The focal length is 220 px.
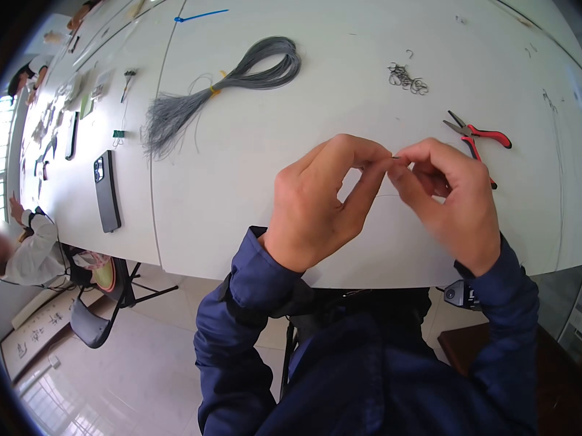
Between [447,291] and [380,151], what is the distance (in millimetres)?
195

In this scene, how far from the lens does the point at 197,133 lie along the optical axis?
0.930 ft

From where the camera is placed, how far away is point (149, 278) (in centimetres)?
139.3

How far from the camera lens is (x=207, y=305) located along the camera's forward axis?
0.822 ft

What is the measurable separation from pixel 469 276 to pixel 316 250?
15.0 cm

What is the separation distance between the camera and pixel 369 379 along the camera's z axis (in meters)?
0.211

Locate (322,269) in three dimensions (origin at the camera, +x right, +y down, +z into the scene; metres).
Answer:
(0.039, 0.066, 0.280)

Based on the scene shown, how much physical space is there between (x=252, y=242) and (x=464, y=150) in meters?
0.280

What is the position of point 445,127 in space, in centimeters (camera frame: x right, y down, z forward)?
(19.1, -11.9, 21.5)

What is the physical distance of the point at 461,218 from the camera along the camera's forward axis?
130mm

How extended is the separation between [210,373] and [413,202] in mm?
303

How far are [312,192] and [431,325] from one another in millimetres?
1437

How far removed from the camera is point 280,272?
0.189 m

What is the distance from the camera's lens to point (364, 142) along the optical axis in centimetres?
13.5

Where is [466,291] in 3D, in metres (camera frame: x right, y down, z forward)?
(0.200, 0.083, 0.187)

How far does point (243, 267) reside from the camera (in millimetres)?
204

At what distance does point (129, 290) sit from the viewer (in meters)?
0.879
